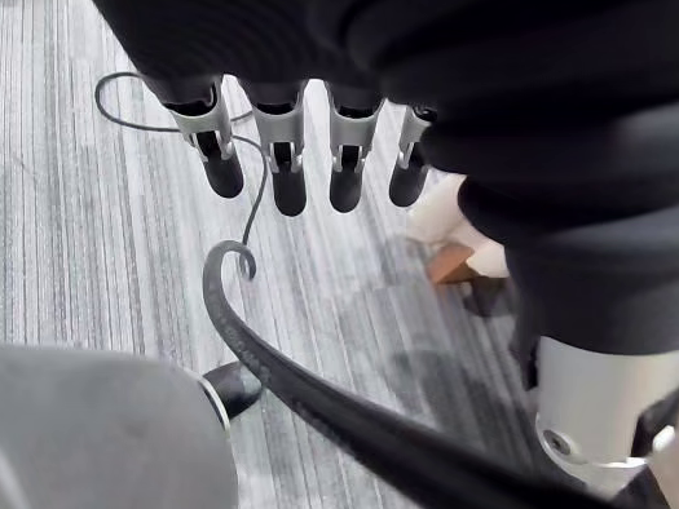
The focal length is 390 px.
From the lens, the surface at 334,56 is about 8 centimeters away.
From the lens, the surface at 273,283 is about 61 centimeters away.
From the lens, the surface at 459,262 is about 60 centimeters away.
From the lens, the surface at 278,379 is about 8 centimeters away.
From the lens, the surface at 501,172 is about 6 centimeters away.
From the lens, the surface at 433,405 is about 58 centimeters away.
